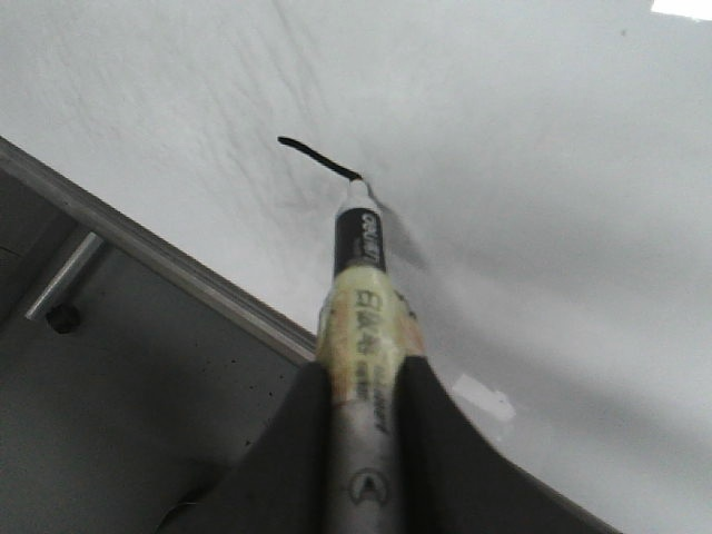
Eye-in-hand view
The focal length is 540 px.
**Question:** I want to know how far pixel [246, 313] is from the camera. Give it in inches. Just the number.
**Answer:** 9.7

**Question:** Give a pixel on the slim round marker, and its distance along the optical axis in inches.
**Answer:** [358, 284], 5.2 inches

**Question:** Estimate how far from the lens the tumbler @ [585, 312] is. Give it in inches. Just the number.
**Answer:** No tumbler in this image

